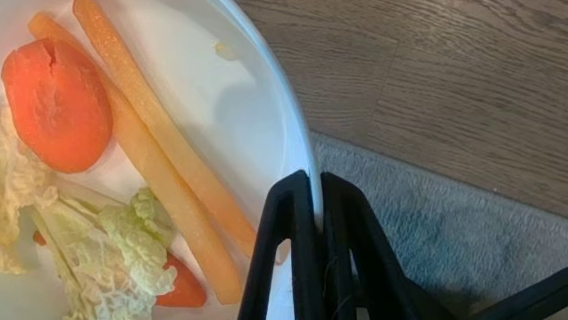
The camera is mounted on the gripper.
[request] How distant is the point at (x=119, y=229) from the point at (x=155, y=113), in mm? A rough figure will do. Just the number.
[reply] 33
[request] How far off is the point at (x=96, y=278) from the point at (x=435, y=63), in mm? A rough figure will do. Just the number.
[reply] 641
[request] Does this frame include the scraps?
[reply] Yes
